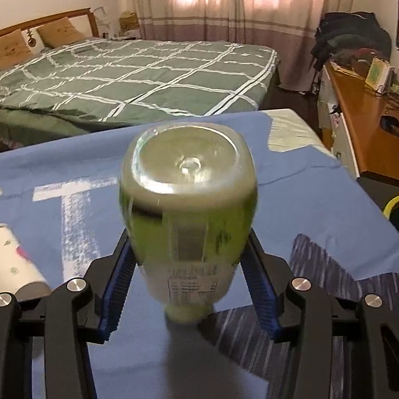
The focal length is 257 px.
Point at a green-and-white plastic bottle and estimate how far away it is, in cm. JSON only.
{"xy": [189, 215], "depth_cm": 7.7}
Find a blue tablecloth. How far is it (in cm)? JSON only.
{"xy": [312, 207], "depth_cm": 27.4}
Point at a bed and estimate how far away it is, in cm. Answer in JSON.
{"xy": [125, 82], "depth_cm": 123.2}
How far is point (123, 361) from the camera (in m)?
0.153
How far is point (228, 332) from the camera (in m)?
0.172
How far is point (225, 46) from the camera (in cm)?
193.0
